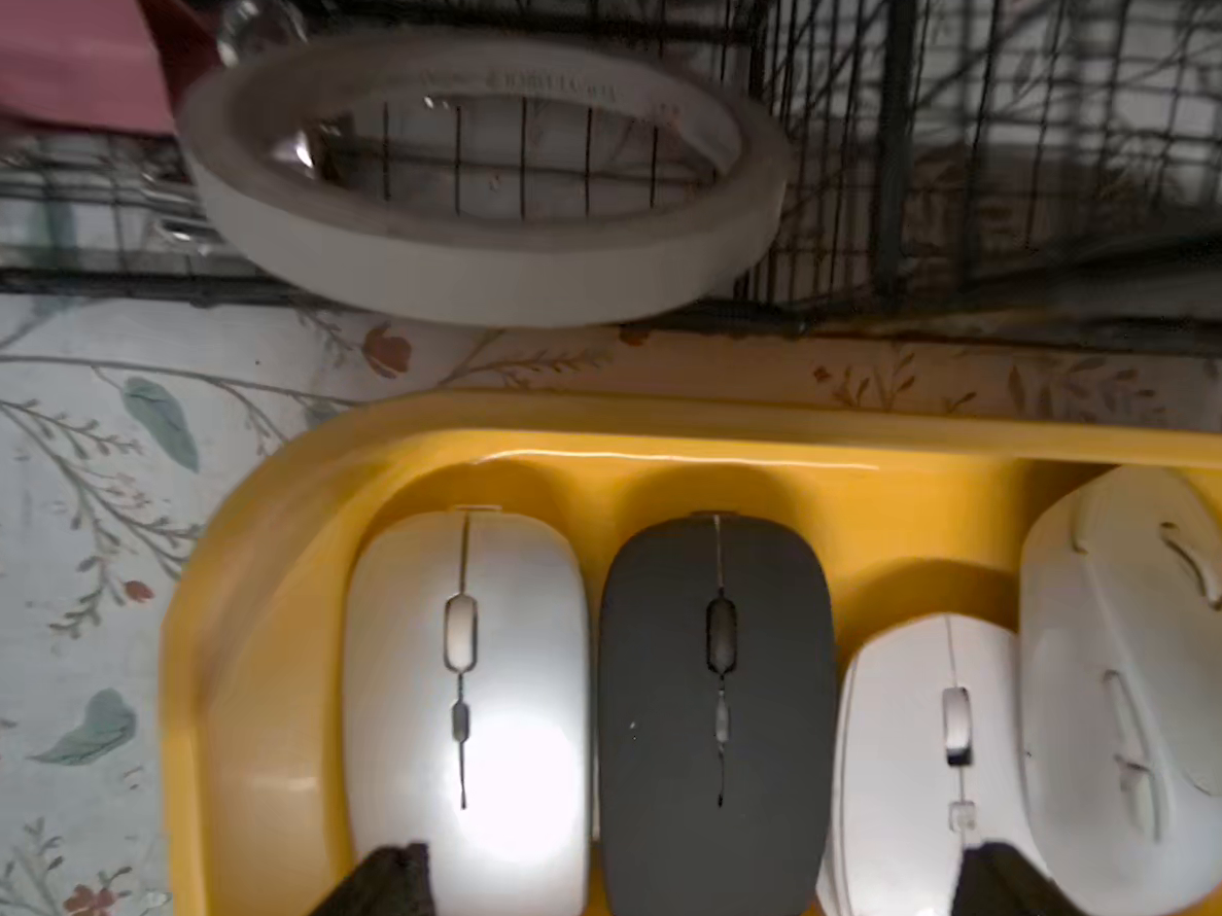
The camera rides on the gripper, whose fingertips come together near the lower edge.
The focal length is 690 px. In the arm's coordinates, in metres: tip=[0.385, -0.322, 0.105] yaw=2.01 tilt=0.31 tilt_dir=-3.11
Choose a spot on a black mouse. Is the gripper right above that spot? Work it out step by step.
Black mouse: at (719, 727)
Where the gripper would land: (647, 672)
Offset right in the picture ≈ 0.016 m
Offset up in the picture ≈ -0.013 m
Picture right, in the arm's axes = (cos(yaw), sin(yaw)) = (cos(2.01), sin(2.01)) = (-0.425, 0.905)
Picture up, in the arm's axes = (-sin(yaw), cos(yaw)) = (-0.905, -0.425)
Move = offset right · picture right + offset up · picture up = 0.016 · (-0.425, 0.905) + (-0.013) · (-0.905, -0.425) = (0.005, 0.020) m
New position = tip + move = (0.385, -0.322) + (0.005, 0.020) = (0.390, -0.302) m
Distance to move = √(0.005² + 0.020²) = 0.021 m
Lined up (within 0.02 m)? 0.021 ≥ 0.02, so no
